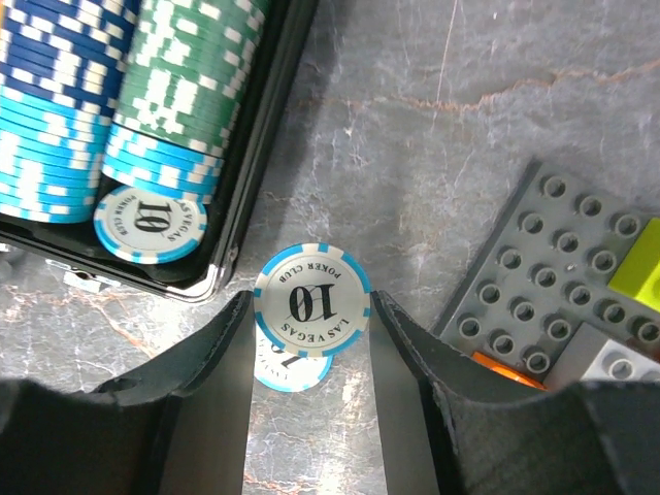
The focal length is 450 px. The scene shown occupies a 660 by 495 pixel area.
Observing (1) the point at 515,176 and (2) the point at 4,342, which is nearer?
(1) the point at 515,176

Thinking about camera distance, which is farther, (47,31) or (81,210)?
(81,210)

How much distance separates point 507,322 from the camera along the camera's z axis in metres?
0.18

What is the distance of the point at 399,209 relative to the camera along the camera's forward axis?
0.19m

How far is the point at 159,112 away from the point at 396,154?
93mm

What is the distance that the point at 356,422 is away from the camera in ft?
0.68

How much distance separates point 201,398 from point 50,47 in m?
0.13

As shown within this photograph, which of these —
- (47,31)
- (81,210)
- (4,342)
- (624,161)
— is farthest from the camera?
(4,342)

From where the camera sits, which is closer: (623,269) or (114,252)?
(114,252)

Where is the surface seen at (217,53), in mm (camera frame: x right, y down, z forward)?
(-35, -61, 138)

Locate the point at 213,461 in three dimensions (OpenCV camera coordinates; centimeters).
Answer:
(-2.0, 3.7, 7.6)

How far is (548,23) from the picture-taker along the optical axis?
0.570 feet

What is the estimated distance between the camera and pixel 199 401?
6.7 cm

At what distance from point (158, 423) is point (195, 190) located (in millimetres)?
110

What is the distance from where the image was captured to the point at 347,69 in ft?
0.59

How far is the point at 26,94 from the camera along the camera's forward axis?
0.14 m

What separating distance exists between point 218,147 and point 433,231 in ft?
0.31

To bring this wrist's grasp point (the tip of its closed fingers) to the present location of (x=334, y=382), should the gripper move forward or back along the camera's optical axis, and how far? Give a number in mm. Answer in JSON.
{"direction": "forward", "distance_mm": 54}

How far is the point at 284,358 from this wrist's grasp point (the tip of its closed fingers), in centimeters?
6.0

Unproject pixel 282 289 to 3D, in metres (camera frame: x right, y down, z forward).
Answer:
(-0.016, 0.014, 0.148)

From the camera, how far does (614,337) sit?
0.18 meters

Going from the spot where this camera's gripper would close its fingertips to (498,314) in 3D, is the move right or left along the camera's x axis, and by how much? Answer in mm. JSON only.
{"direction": "right", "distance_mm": 74}

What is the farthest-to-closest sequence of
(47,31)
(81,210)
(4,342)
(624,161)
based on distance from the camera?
(4,342), (624,161), (81,210), (47,31)

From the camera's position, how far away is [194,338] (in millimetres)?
99

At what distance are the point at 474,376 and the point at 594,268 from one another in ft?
0.41

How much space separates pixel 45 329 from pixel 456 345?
0.19m

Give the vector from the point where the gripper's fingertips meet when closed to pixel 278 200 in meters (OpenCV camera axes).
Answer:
(-0.017, -0.038, 0.040)
